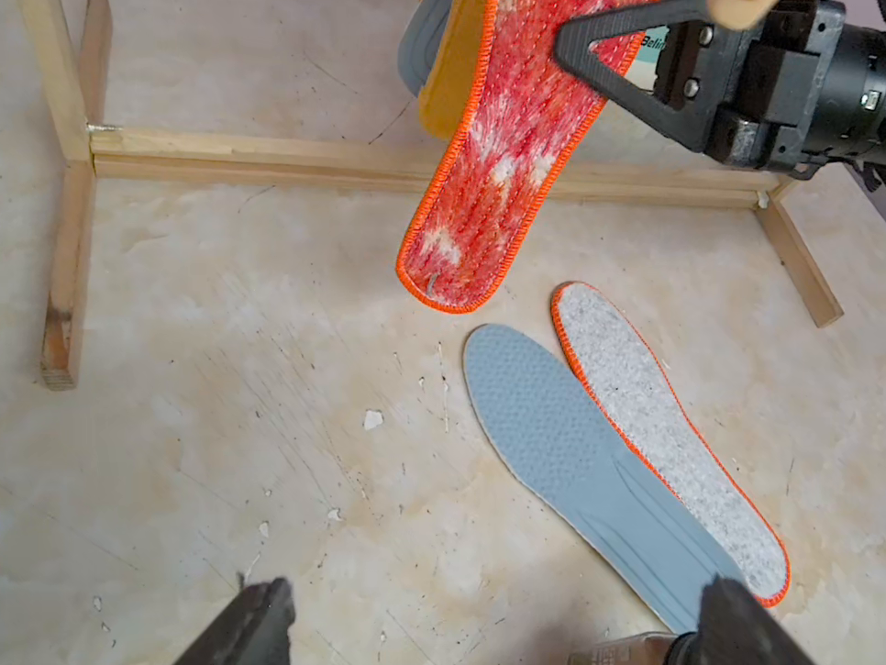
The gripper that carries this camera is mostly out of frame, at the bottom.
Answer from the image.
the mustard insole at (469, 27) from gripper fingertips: 23 centimeters.
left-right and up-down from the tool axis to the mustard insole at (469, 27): Left: 1 centimeter; up: 6 centimeters.
